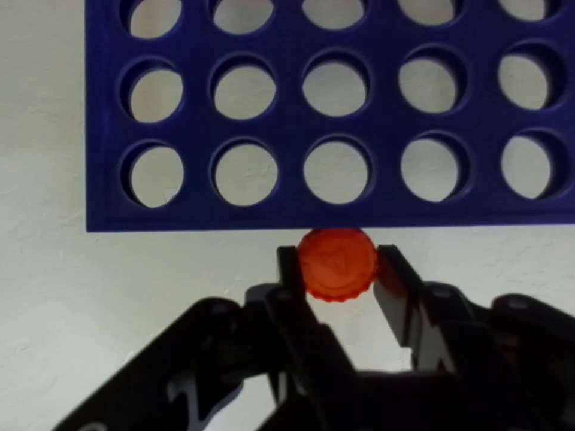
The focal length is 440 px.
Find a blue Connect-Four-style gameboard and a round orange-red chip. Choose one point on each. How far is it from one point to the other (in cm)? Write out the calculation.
Blue Connect-Four-style gameboard: at (567, 41), depth ≈ 15.7 cm
Round orange-red chip: at (336, 250), depth ≈ 16.1 cm
Gap across the image ≈ 11.1 cm
Depth gap = 16.1 − 15.7 = 0.4 cm
Distance = √(gap across the image² + depth gap²) = √(11.1² + 0.4²) = 11.1 cm
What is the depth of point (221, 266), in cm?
30.7
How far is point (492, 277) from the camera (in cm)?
32.5
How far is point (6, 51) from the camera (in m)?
0.295
